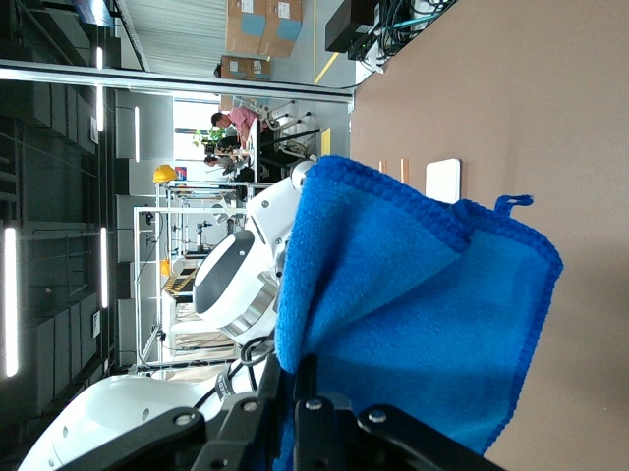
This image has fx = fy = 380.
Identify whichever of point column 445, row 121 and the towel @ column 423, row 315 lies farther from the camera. Point column 445, row 121, I'd say.
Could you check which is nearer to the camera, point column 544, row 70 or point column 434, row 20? Point column 544, row 70 is nearer the lens.
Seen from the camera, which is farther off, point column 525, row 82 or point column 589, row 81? Point column 525, row 82.
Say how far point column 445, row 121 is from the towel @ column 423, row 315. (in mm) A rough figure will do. Straight line: 720 millimetres.
